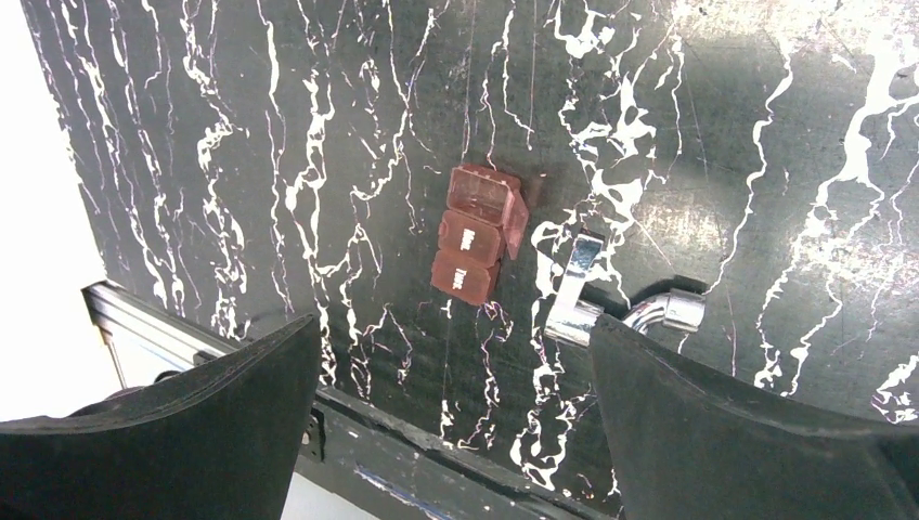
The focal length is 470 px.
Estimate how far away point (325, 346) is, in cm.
43.6
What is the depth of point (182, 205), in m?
0.463
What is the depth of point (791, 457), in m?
0.058
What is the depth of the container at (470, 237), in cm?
29.7
